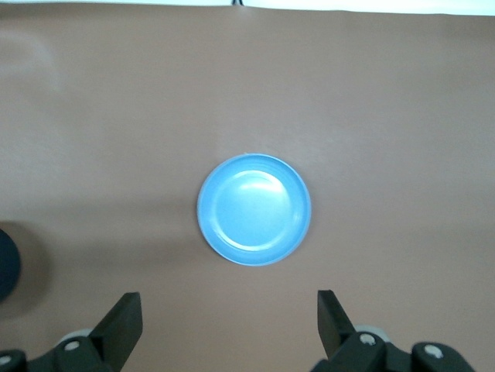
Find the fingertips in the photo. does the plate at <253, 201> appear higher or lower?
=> Higher.
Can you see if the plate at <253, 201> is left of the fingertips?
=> No.
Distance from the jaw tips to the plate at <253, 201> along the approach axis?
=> 37.7cm.
